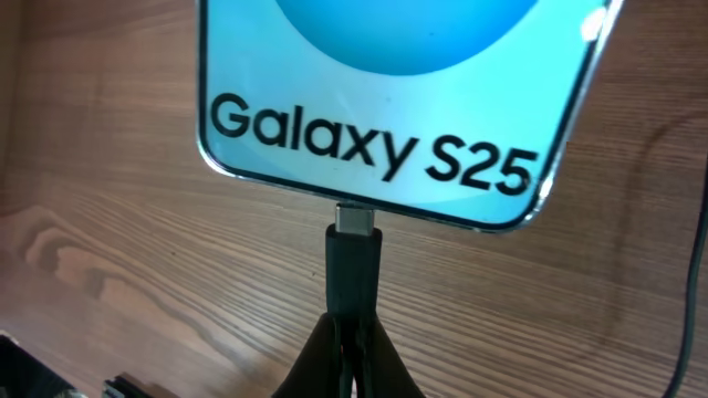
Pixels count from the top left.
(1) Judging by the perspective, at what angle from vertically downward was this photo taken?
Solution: 26 deg.
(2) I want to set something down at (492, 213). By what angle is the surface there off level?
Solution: 22 deg.
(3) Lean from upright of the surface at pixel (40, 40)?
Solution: 90 deg.
